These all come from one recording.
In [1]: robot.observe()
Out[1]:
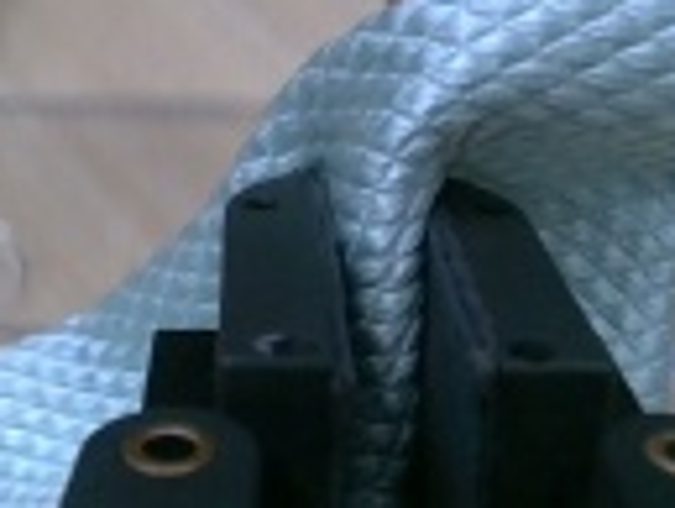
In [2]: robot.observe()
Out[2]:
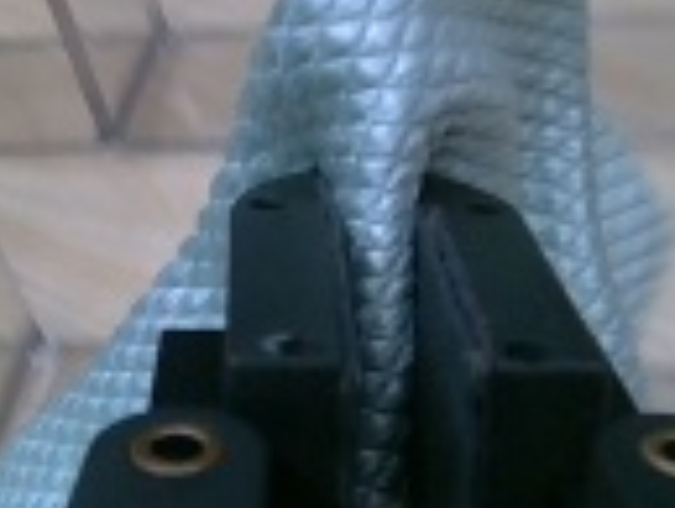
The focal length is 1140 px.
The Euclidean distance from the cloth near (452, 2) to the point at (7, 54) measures 22 cm.
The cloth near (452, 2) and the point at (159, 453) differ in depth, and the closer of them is the point at (159, 453).
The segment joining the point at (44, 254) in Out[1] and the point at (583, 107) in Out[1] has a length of 9 cm.
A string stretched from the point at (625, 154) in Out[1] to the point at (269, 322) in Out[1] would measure 4 cm.
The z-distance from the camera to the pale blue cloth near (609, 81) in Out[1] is 9 cm.
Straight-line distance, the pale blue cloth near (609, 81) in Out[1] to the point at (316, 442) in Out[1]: 4 cm.
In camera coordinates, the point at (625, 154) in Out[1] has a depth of 10 cm.
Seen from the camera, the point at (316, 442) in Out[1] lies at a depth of 7 cm.
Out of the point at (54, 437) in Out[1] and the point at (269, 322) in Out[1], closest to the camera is the point at (269, 322) in Out[1].
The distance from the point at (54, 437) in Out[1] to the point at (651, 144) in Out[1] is 6 cm.
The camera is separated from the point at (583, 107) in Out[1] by 9 cm.
